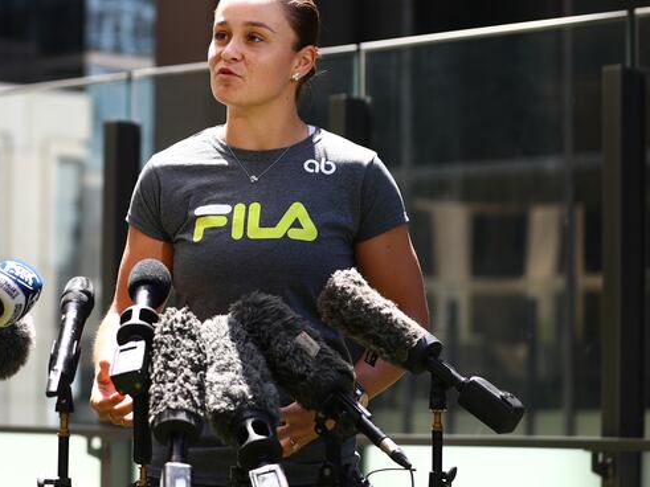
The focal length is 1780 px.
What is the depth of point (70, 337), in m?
3.48
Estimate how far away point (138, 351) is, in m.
3.19
